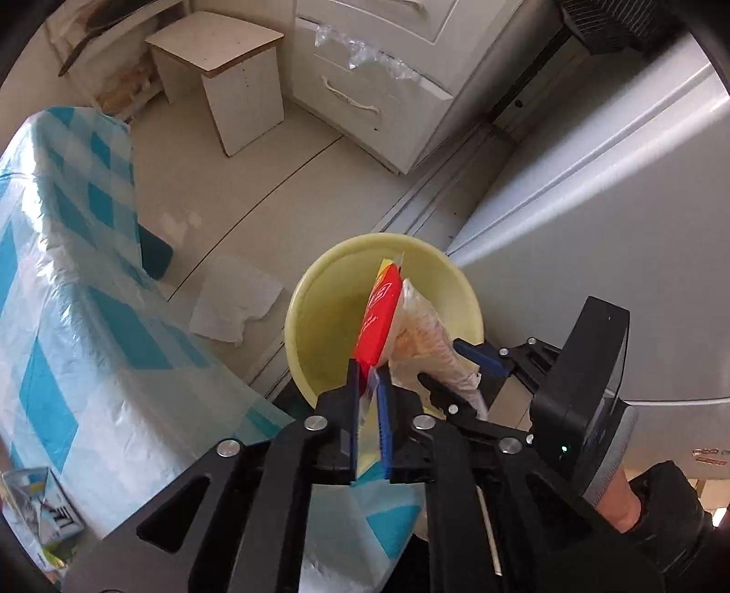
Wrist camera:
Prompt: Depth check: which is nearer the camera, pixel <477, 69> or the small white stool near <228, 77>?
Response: Pixel <477, 69>.

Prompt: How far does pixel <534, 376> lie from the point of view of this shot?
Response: 173 millimeters.

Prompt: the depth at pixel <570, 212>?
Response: 221 millimeters.

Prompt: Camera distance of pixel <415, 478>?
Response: 64 millimeters.

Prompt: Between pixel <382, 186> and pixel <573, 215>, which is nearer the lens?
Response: Pixel <573, 215>.

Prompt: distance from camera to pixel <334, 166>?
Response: 599 millimeters.

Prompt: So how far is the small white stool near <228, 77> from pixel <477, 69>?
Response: 408 millimeters.

